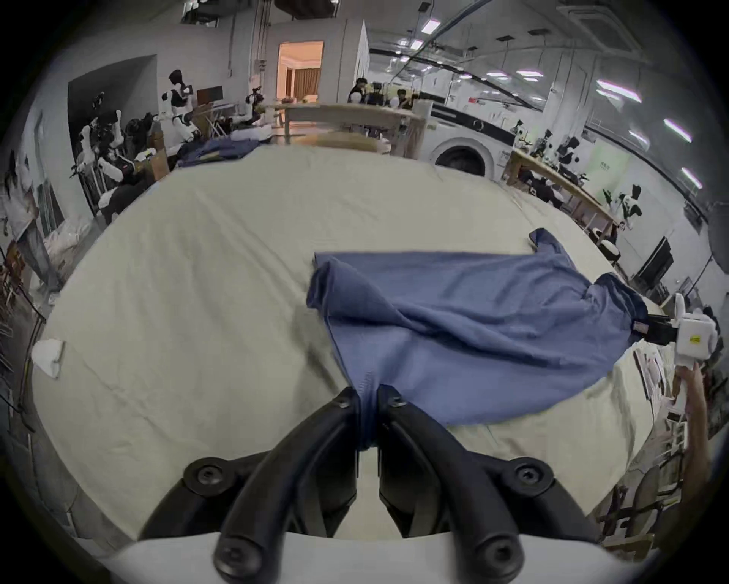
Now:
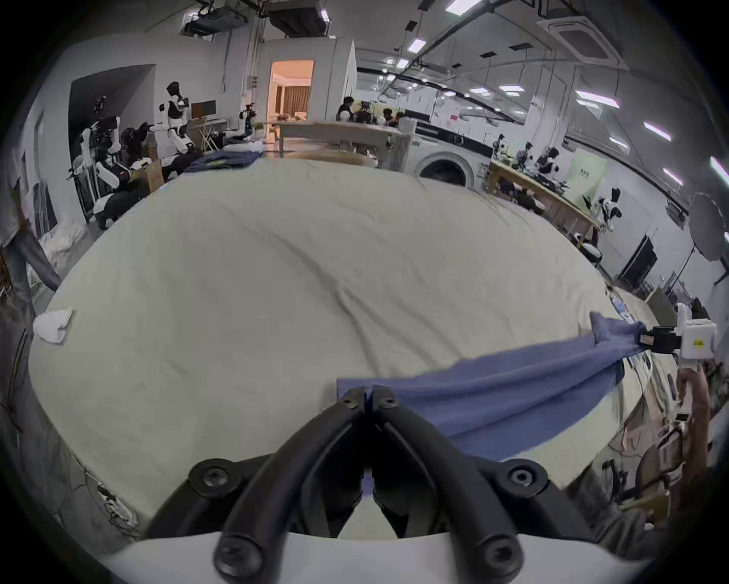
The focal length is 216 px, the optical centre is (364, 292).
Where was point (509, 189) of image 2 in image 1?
[527, 178]
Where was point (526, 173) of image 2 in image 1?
[546, 162]
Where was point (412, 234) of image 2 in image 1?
[426, 243]
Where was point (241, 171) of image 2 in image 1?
[235, 163]
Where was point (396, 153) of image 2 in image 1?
[411, 137]
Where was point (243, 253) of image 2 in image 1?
[221, 276]
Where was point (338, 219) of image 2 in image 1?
[337, 224]
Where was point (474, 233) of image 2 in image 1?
[498, 239]
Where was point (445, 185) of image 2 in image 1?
[462, 174]
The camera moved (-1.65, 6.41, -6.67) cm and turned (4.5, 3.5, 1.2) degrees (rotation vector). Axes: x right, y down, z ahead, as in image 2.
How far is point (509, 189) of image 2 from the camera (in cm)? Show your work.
Match in image 1: (527, 178)
Lens distortion: too large to triangulate
Estimated depth ≈ 396.7 cm
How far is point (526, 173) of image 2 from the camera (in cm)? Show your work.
Match in image 1: (546, 162)
Lens distortion: too large to triangulate
Estimated depth ≈ 365.7 cm
